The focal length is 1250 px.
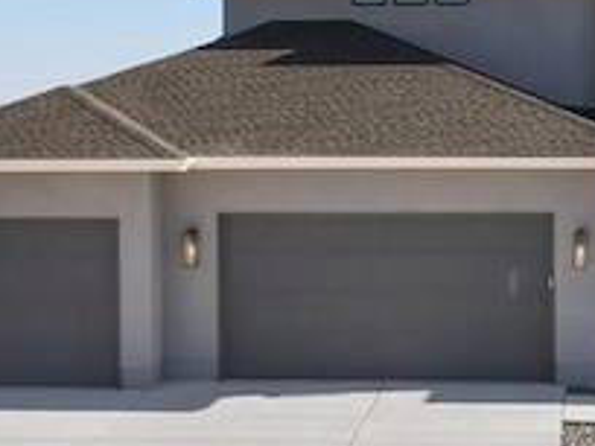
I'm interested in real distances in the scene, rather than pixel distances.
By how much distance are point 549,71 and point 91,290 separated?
7.44 meters

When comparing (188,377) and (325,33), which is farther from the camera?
(325,33)

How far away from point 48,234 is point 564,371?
658cm

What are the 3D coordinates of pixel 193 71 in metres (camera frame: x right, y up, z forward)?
(-1.46, 2.19, 18.53)

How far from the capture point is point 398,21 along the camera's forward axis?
772 inches

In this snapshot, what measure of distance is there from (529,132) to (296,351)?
4.02m

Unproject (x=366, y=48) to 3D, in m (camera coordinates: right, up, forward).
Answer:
(1.01, 2.61, 18.72)

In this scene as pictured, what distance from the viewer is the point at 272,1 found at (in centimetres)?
2022

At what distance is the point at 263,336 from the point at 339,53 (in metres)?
4.61

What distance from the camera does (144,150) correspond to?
1548cm

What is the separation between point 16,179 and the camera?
16.3 m

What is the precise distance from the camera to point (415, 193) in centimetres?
1571

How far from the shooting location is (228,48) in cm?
1930

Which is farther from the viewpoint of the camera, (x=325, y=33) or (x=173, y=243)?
(x=325, y=33)

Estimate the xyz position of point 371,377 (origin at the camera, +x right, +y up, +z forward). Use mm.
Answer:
(946, -1931, 16000)

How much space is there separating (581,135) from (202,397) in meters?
5.54

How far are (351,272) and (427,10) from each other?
531cm

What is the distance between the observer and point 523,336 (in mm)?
15575

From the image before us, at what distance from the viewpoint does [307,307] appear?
637 inches

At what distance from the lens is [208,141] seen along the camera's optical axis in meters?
16.1

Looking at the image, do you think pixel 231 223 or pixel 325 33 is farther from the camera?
pixel 325 33
